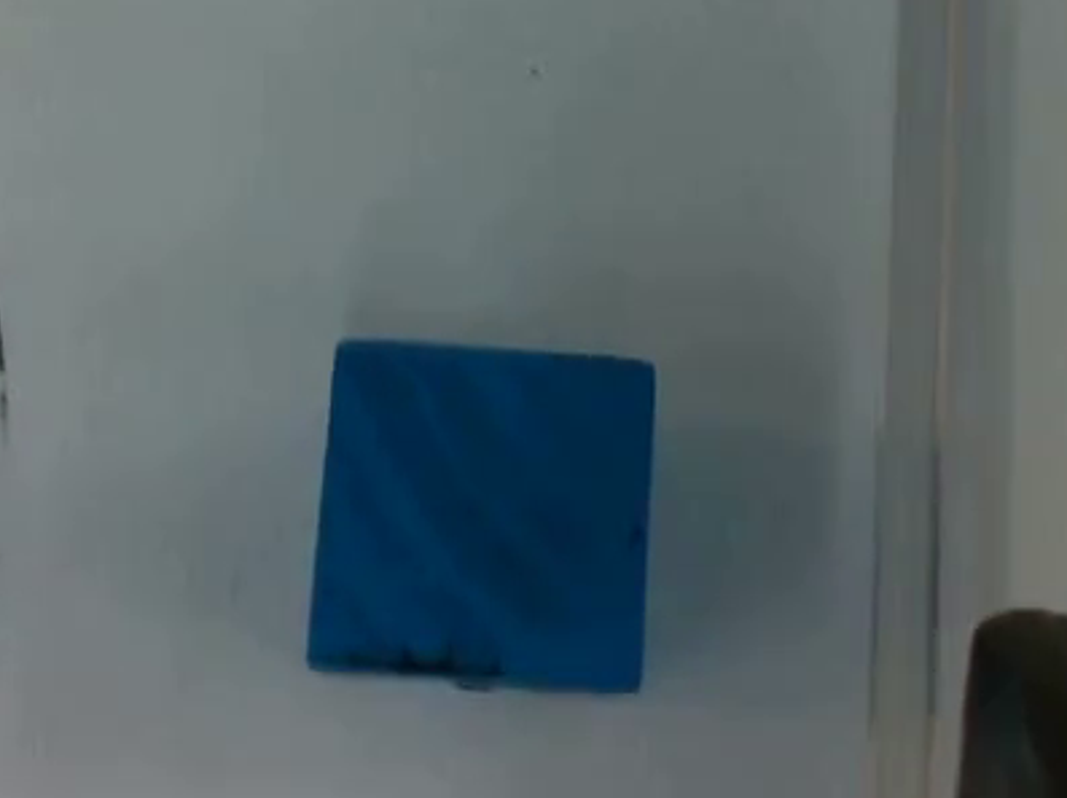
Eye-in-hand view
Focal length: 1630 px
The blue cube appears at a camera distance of 0.241 m.
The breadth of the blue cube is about 0.048 m.
